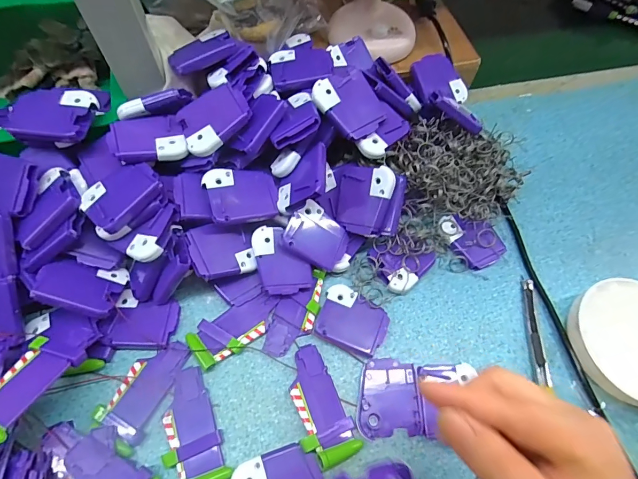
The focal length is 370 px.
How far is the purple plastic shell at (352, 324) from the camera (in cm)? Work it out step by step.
Opposite edges: (321, 306), (383, 339)
Physical size ≈ 6.4 cm
Size in the image = sqrt((383 - 321)^2 + (339 - 306)^2) = 70 px
Depth = focal length * physical size / size in the image = 370 * 6.4 / 70 = 33.8 cm
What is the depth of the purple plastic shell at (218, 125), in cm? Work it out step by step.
Opposite edges: (185, 139), (245, 97)
Physical size ≈ 6.4 cm
Size in the image = sqrt((245 - 185)^2 + (139 - 97)^2) = 73 px
Depth = focal length * physical size / size in the image = 370 * 6.4 / 73 = 32.4 cm
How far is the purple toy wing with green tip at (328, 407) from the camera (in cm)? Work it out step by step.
Opposite edges: (295, 353), (347, 459)
Physical size ≈ 9.6 cm
Size in the image = sqrt((347 - 295)^2 + (459 - 353)^2) = 118 px
Depth = focal length * physical size / size in the image = 370 * 9.6 / 118 = 30.1 cm
